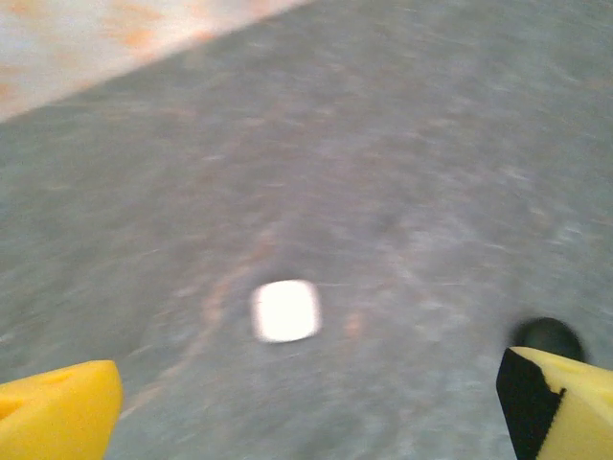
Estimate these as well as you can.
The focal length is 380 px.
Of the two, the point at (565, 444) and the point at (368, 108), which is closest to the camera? the point at (565, 444)
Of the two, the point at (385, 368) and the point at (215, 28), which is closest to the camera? the point at (385, 368)
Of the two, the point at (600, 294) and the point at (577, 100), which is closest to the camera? the point at (600, 294)
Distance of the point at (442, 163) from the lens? around 35.3 cm
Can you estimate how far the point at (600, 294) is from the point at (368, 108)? around 25.9 cm
